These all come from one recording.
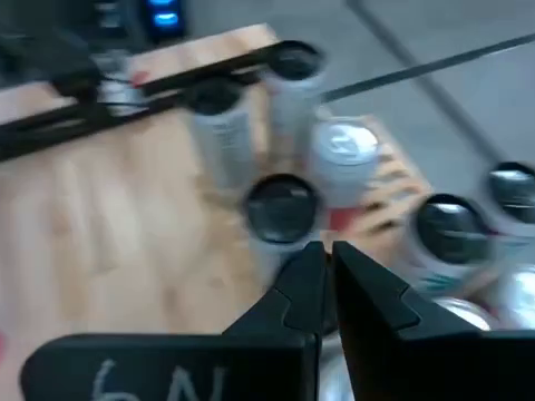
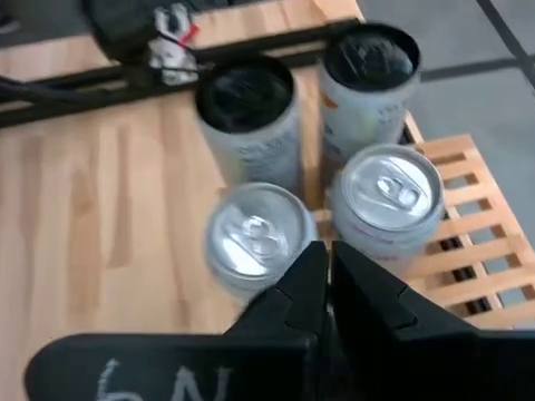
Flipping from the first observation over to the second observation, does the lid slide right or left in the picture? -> right
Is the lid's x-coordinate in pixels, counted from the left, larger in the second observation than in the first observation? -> yes
